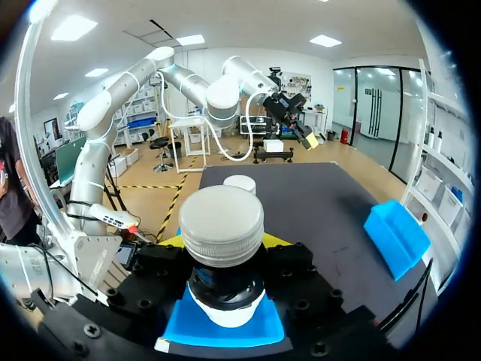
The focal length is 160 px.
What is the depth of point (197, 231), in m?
0.068
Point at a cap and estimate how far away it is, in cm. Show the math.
Location: (221, 221)
Opposite edges: (179, 226), (263, 226)
Apparent size = 263 - 179 = 84 px
Actual size: about 4.0 cm
Distance from the camera = focal length * actual size / apparent size = 160 * 4.0 / 84 = 7.6 cm
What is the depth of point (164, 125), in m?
3.815
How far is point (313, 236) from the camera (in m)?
0.345
